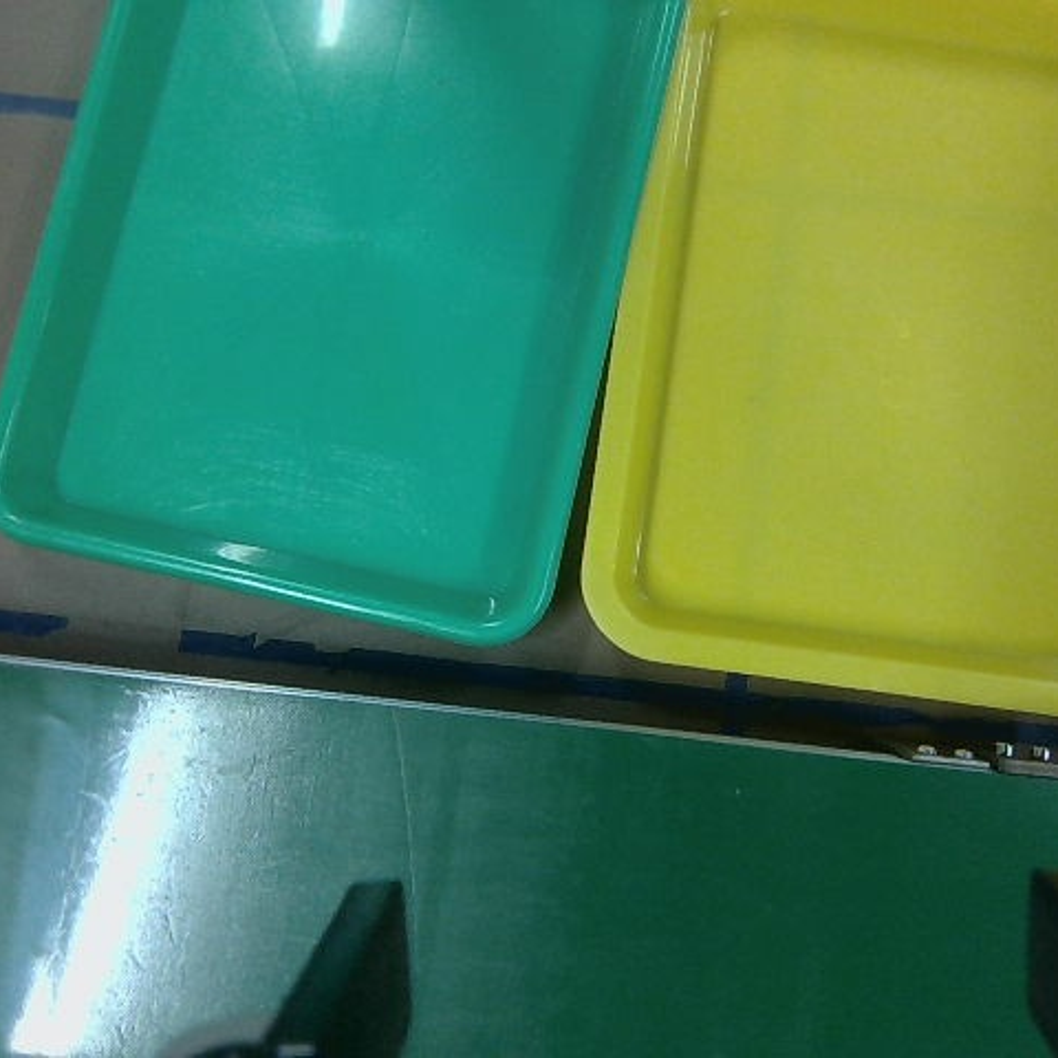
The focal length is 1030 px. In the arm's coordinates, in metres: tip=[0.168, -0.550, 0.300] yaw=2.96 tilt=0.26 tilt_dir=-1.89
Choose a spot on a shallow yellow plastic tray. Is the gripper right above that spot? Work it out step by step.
Shallow yellow plastic tray: pixel (907, 428)
Going straight down, the gripper lands at: (649, 769)
Gap right in the picture ≈ 0.124 m
Gap up in the picture ≈ 0.144 m
Picture right, in the arm's axes = (cos(yaw), sin(yaw)) = (cos(2.96), sin(2.96)) = (-0.984, 0.181)
Picture up, in the arm's axes = (-sin(yaw), cos(yaw)) = (-0.181, -0.984)
Move = gap right × picture right + gap up × picture up = 0.124 × (-0.984, 0.181) + 0.144 × (-0.181, -0.984) = (-0.148, -0.119) m
New position = tip + move = (0.168, -0.550) + (-0.148, -0.119) = (0.020, -0.669) m
Distance to move = √((-0.148)² + (-0.119)²) = 0.190 m
Lined up (within 0.02 m)? 0.190 ≥ 0.02, so no
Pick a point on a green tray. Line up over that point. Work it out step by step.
Green tray: pixel (305, 369)
Going straight down, the gripper lands at: (649, 769)
Gap right in the picture ≈ -0.148 m
Gap up in the picture ≈ 0.175 m
Picture right, in the arm's axes = (cos(yaw), sin(yaw)) = (cos(2.96), sin(2.96)) = (-0.984, 0.181)
Picture up, in the arm's axes = (-sin(yaw), cos(yaw)) = (-0.181, -0.984)
Move = gap right × picture right + gap up × picture up = -0.148 × (-0.984, 0.181) + 0.175 × (-0.181, -0.984) = (0.114, -0.199) m
New position = tip + move = (0.168, -0.550) + (0.114, -0.199) = (0.282, -0.749) m
Distance to move = √(0.114² + (-0.199)²) = 0.229 m
Lined up already (within 0.02 m)? 0.229 ≥ 0.02, so no
